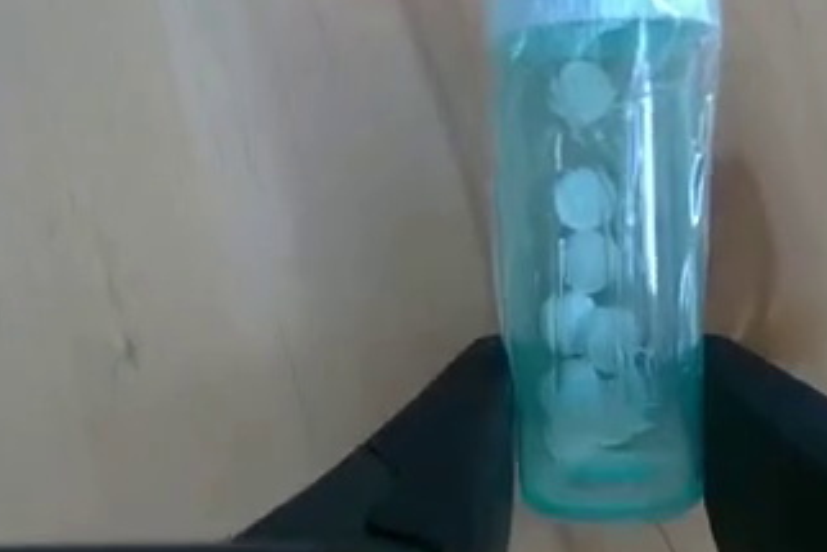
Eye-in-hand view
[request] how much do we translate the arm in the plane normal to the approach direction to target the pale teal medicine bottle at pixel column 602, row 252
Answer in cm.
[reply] 0.3 to the left / 2.0 up
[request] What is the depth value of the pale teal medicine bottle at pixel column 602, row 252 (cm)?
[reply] 9.4
